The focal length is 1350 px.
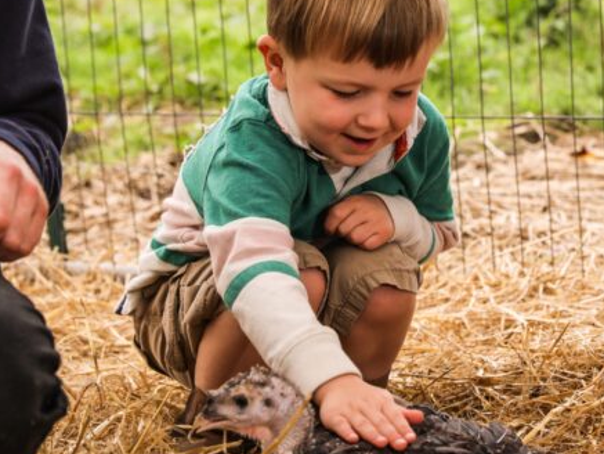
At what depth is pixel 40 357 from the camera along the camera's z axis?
81.9 inches

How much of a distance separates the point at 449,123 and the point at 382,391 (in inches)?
142

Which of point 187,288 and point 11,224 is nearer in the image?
point 11,224

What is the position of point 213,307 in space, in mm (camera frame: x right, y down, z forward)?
(-183, 168, 2803)

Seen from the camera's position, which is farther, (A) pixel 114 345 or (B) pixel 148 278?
(A) pixel 114 345

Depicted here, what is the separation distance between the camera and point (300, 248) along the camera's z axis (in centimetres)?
282

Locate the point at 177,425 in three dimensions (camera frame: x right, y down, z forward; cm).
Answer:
(-26, 41, 281)

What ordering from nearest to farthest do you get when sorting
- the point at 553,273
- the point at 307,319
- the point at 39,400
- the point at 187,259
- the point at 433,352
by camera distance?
the point at 39,400 → the point at 307,319 → the point at 187,259 → the point at 433,352 → the point at 553,273

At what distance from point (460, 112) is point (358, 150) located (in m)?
3.66

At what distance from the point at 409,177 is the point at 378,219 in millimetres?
150

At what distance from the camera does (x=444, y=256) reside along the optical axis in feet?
15.6

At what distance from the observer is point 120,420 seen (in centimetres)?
315

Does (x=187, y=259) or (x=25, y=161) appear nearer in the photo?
(x=25, y=161)

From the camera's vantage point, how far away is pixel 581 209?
5.09 metres

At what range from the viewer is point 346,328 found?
2912 mm

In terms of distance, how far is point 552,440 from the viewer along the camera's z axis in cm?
288

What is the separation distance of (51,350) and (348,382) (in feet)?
1.81

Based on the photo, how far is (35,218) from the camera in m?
2.15

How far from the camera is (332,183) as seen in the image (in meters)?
2.86

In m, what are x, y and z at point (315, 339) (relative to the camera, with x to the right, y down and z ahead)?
(0.02, 0.20, 2.42)

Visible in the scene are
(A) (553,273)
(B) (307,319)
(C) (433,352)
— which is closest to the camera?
(B) (307,319)

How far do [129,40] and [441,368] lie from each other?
4751mm

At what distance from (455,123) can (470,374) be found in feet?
7.79
